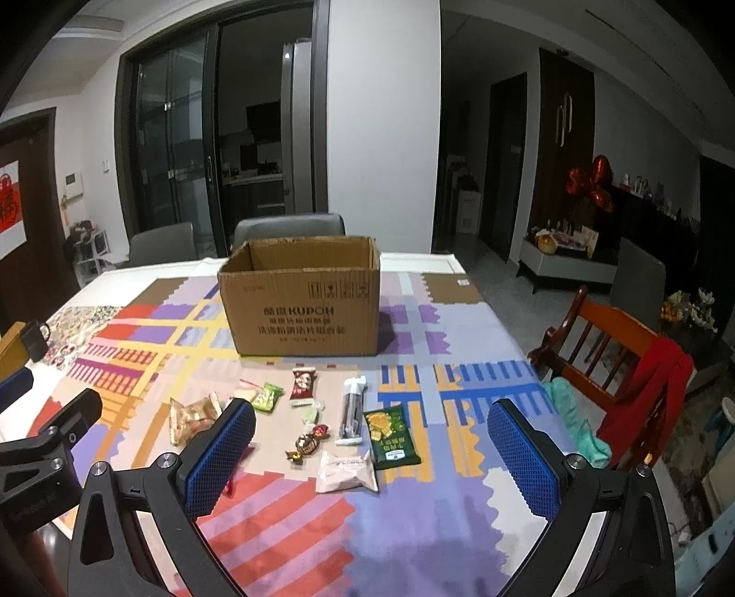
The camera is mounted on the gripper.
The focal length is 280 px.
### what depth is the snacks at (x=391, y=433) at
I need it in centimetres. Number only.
32.0

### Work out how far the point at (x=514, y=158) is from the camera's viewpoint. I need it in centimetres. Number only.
236.1

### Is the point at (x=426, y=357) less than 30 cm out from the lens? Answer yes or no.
no

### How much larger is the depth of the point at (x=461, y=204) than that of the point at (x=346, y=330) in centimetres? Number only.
294.3

